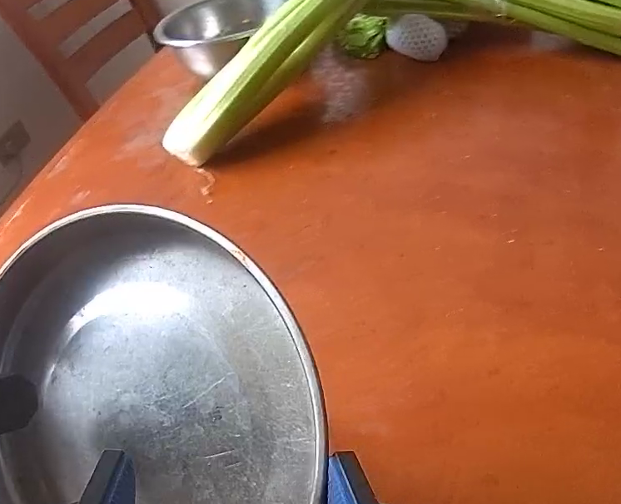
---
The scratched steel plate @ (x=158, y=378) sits 0.149 m from the camera.
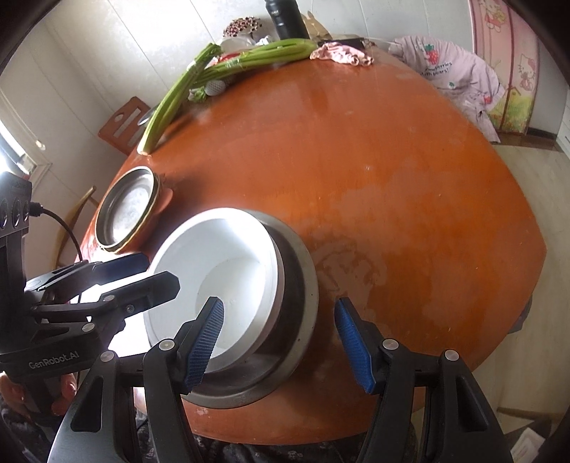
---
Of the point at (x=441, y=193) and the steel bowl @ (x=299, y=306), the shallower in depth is the steel bowl @ (x=299, y=306).
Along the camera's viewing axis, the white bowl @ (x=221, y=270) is 0.168 m out.
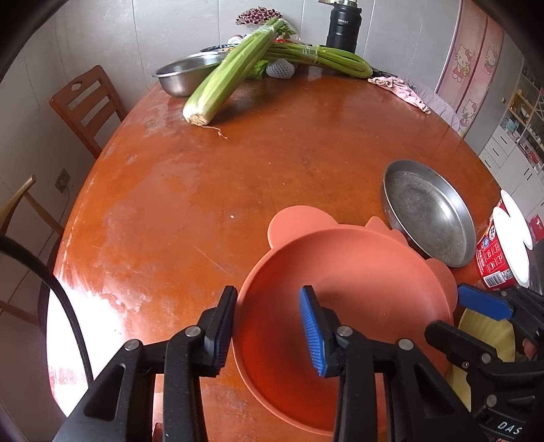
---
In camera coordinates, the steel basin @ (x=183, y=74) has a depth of 0.258 m.
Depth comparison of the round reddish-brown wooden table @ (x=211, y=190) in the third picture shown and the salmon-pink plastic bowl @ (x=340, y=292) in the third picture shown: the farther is the round reddish-brown wooden table.
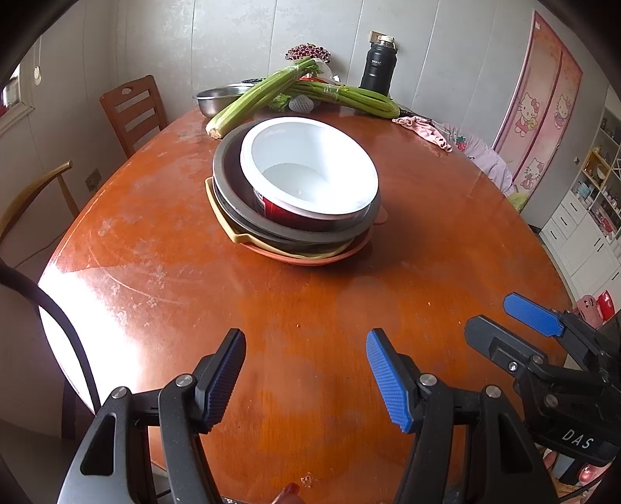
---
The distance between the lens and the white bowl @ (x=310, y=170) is 0.218 m.
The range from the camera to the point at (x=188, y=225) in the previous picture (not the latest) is 0.169 m.
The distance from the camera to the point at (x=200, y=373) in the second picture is 0.075 m.
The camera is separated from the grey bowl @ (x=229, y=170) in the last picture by 0.161 m.
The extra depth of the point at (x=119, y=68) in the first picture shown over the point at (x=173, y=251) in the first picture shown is 0.981 m.
